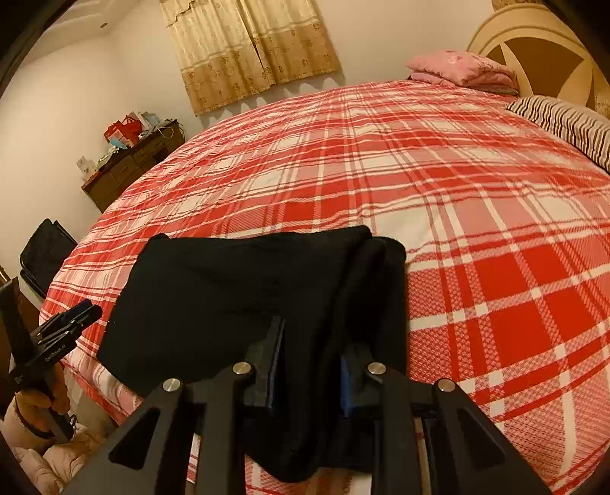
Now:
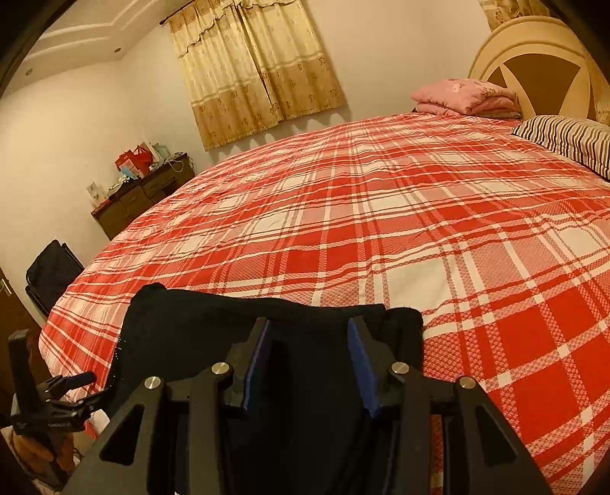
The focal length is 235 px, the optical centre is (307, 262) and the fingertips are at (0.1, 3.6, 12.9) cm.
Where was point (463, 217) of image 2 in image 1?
[448, 176]
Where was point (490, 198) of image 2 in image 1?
[475, 163]
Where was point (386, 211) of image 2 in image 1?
[377, 168]
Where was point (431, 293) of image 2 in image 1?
[415, 235]
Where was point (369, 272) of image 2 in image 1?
[359, 217]
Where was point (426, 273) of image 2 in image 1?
[410, 219]
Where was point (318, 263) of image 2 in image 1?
[313, 213]
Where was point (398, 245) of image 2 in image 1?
[386, 196]
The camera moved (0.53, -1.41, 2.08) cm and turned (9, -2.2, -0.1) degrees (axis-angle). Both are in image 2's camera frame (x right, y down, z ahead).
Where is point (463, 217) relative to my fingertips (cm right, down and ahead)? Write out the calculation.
Same point in image 1: (448, 176)
Lens distortion: too large to triangulate
Estimated depth ≈ 19.4 cm
Right of the camera ≈ 15.6 cm
Down from the camera ≈ -4.5 cm
Offset = (right, down, depth) - fingertips = (15.6, -4.5, 19.4) - (0.1, 3.6, 12.9) = (15.5, -8.1, 6.5) cm
Would closing now pinch that exact spot? no
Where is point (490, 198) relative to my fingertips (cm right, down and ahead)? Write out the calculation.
Same point in image 1: (475, 163)
Lens distortion: too large to triangulate
Estimated depth ≈ 20.8 cm
Right of the camera ≈ 21.7 cm
Down from the camera ≈ -7.5 cm
Offset = (right, down, depth) - fingertips = (21.7, -7.5, 20.8) - (0.1, 3.6, 12.9) = (21.6, -11.1, 7.9) cm
Would closing now pinch that exact spot? no
